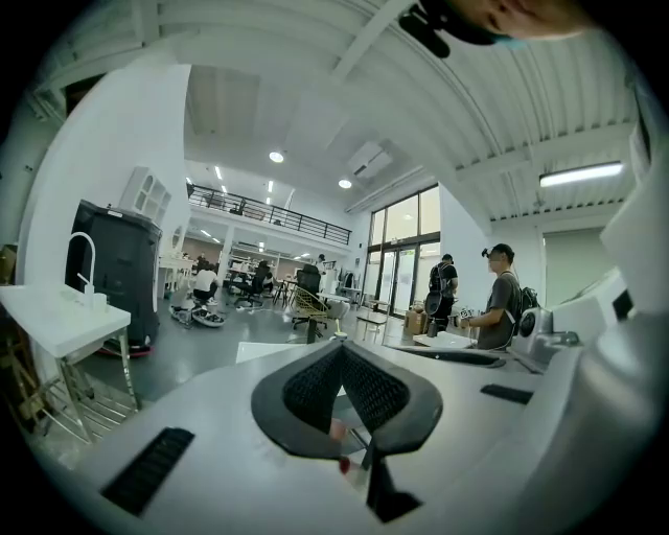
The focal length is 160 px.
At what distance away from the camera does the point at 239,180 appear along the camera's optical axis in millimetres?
5698

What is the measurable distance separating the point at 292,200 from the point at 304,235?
1.78 metres

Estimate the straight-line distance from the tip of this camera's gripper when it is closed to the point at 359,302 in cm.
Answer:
618.2

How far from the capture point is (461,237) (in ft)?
10.27

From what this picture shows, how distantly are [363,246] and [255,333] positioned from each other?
216.73 inches

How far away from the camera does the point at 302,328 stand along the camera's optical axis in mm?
2476

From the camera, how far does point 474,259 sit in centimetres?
280.8

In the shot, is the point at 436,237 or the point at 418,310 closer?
the point at 418,310

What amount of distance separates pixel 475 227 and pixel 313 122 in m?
5.31

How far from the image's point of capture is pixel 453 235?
130.82 inches

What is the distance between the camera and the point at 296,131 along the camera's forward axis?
4.14 meters

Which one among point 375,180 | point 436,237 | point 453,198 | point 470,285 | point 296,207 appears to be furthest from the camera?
point 296,207

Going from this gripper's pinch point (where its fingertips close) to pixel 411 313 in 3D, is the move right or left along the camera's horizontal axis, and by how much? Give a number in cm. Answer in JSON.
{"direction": "right", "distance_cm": 165.7}

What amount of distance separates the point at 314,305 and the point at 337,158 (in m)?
5.39

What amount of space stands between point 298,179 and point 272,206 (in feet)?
5.17

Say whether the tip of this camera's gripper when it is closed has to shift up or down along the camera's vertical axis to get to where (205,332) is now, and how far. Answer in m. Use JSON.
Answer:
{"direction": "down", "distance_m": 0.714}

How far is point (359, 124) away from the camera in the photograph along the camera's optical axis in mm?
3708

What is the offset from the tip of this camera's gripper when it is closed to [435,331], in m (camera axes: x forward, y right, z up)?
(1.197, 0.926, -0.583)

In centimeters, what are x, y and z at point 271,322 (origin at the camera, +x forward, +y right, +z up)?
(245.1, -111.7, -95.8)

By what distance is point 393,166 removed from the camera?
4.87 m

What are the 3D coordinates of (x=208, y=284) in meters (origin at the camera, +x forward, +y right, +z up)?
(2.354, -2.314, -0.345)

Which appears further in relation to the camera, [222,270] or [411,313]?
[222,270]

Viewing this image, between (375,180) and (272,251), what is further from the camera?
(272,251)

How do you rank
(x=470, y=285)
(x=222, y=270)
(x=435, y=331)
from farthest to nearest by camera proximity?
(x=222, y=270) → (x=470, y=285) → (x=435, y=331)

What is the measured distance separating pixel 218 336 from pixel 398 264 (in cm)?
516.5

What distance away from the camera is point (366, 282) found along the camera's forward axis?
6.32 m

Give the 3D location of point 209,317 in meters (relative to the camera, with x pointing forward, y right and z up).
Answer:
(1.625, -1.624, -0.656)
